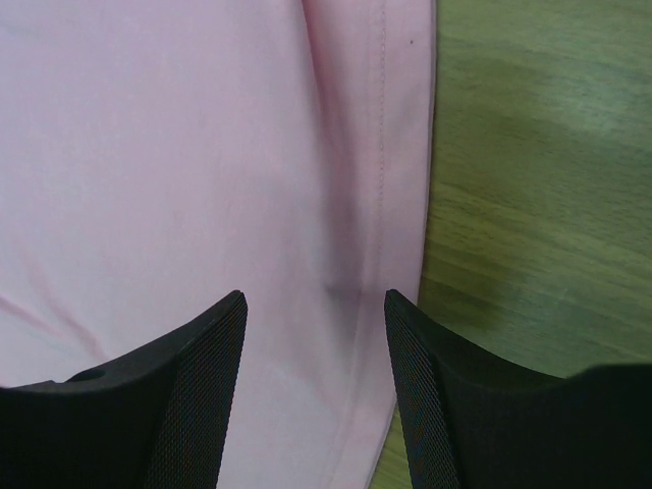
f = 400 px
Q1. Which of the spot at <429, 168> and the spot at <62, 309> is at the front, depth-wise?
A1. The spot at <429, 168>

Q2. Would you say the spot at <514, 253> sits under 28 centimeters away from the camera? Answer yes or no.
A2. Yes

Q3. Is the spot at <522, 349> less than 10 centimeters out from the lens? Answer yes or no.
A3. No

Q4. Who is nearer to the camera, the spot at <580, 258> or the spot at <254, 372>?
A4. The spot at <580, 258>

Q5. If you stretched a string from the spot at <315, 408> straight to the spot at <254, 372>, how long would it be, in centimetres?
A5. Approximately 3.7 centimeters

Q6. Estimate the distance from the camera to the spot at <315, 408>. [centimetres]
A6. Approximately 20.7 centimeters

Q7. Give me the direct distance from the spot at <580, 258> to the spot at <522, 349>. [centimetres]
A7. Approximately 4.3 centimeters

